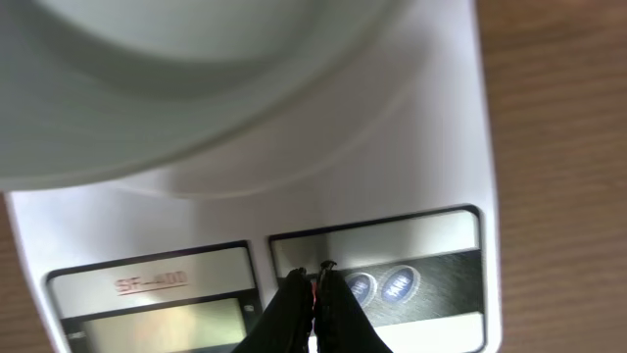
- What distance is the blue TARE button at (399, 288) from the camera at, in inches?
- Approximately 4.1 inches
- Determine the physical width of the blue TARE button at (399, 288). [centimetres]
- Approximately 1.2 centimetres
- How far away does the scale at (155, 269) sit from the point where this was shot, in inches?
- Approximately 4.0 inches
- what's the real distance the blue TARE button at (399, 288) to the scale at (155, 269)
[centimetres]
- Approximately 7.9 centimetres
